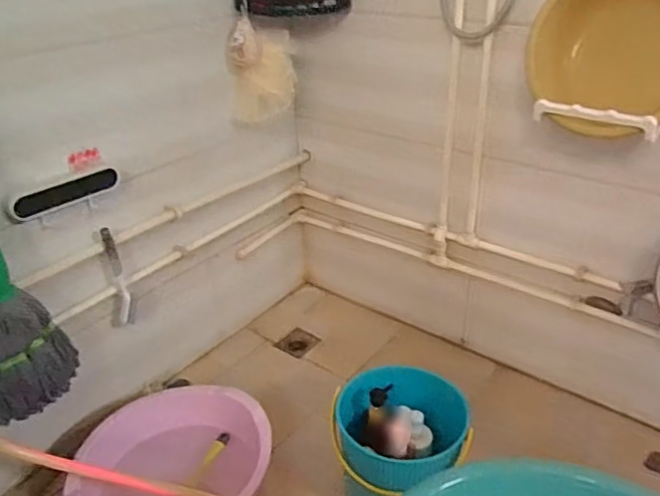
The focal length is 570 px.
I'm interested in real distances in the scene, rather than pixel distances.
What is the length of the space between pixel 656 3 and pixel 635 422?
951mm

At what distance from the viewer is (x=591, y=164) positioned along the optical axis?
1225 millimetres

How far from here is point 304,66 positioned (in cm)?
153.3

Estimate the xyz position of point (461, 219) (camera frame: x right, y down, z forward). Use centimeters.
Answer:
(33.7, -7.3, 145.0)

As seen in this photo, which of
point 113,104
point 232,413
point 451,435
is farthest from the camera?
point 232,413

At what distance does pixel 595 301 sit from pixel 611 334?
0.094 m

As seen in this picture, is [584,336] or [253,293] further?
[253,293]

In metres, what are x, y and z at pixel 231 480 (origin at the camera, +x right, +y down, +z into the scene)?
(-0.237, 0.557, 1.360)

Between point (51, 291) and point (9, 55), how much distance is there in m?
0.457

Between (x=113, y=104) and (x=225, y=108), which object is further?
(x=225, y=108)

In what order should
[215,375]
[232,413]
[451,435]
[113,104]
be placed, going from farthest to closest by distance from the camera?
[215,375], [232,413], [113,104], [451,435]

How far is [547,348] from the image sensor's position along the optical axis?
147.9cm

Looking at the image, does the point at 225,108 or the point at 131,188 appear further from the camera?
the point at 225,108

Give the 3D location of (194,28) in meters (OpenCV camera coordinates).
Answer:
(-0.308, -0.497, 1.285)

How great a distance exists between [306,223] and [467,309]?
576mm

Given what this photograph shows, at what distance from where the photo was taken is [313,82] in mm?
1569

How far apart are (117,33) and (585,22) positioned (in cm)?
90.8

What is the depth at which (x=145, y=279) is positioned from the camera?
53.42 inches

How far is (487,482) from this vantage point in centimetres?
64.3

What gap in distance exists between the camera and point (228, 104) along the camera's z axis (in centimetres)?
145.4

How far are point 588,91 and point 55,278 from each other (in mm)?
1121

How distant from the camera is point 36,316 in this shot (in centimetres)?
105.1

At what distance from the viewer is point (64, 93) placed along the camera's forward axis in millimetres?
1101
